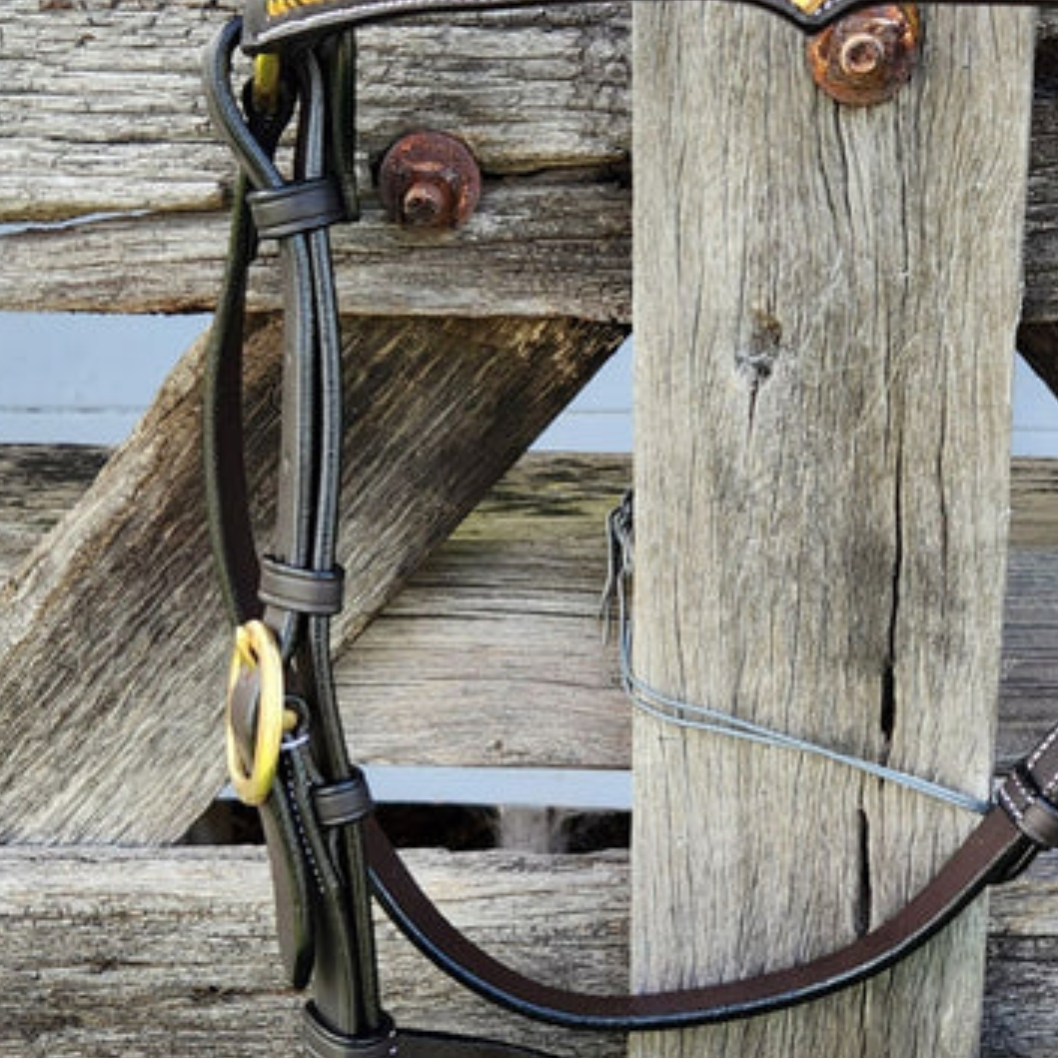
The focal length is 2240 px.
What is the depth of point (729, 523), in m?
0.699
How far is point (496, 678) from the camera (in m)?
0.826
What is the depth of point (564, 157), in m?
0.707
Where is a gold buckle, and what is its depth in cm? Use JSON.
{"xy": [256, 711], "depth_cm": 63.9}
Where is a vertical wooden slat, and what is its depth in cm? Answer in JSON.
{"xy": [822, 424], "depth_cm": 69.3}
